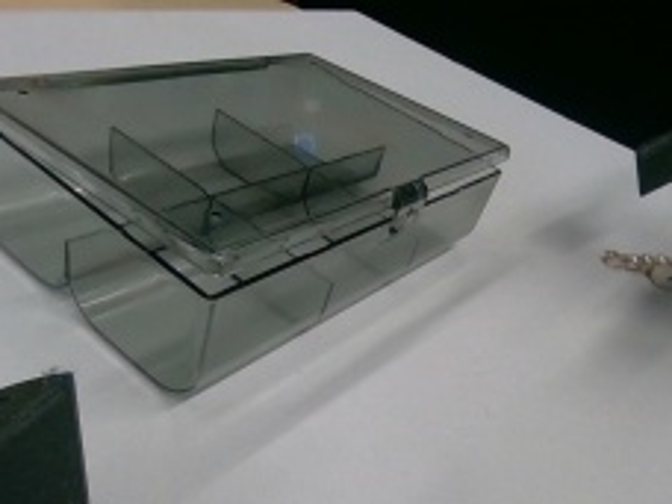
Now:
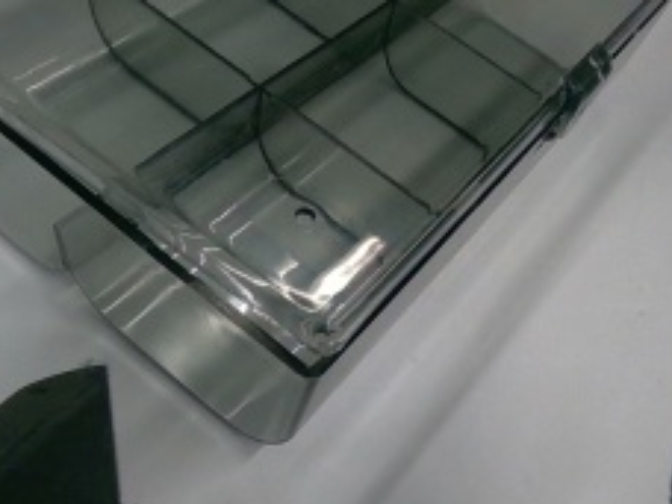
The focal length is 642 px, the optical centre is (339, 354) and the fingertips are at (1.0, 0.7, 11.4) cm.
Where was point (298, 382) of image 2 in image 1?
[202, 305]
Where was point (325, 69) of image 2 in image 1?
[261, 201]
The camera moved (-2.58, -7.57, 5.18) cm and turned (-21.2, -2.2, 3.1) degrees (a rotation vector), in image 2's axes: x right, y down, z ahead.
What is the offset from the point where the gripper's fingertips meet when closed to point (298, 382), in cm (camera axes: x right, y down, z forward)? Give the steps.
Same point in image 1: (202, 305)
Lens distortion: small
With the camera's turn undone = (202, 305) rotated by (21.2, 2.2, -3.1) degrees = (206, 56)
Disparity in y = 56 - 382 = -326 px
Pixels from centre = 56 - 354 = -298 px
Depth = (focal length * move down - pixels from centre * move ahead) / disparity = (642 * (-7.57) - (-298) * 5.18) / (-326) = (-4859.94 - (-1543.64)) / (-326) = -3316.3 / (-326) = 10.2 cm
Right of the camera = (x - centre x) * depth / focal length = (298 - 339) * 10.2 / 642 = -0.7 cm
Down from the camera = (y - centre y) * depth / focal length = (382 - 354) * 10.2 / 642 = 0.4 cm
Offset = (right, down, depth) - fingertips = (-0.7, 0.4, 10.2) - (1.0, 0.7, 11.4) = (-1.7, -0.3, -1.2) cm
Between the fingers? yes
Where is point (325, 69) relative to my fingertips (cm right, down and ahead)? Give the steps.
Same point in image 1: (261, 201)
Lens distortion: small
With the camera's turn undone = (261, 201) rotated by (21.2, 2.2, -3.1) degrees = (258, -82)
Disparity in y = -82 - 69 = -151 px
Pixels from centre = -82 - 354 = -436 px
Depth = (focal length * move down - pixels from centre * move ahead) / disparity = (642 * (-7.57) - (-436) * 5.18) / (-151) = (-4859.94 - (-2258.48)) / (-151) = -2601.46 / (-151) = 17.2 cm
Right of the camera = (x - centre x) * depth / focal length = (325 - 339) * 17.2 / 642 = -0.4 cm
Down from the camera = (y - centre y) * depth / focal length = (69 - 354) * 17.2 / 642 = -7.6 cm
Offset = (right, down, depth) - fingertips = (-0.4, -7.6, 17.2) - (1.0, 0.7, 11.4) = (-1.4, -8.3, 5.8) cm
Between the fingers? no
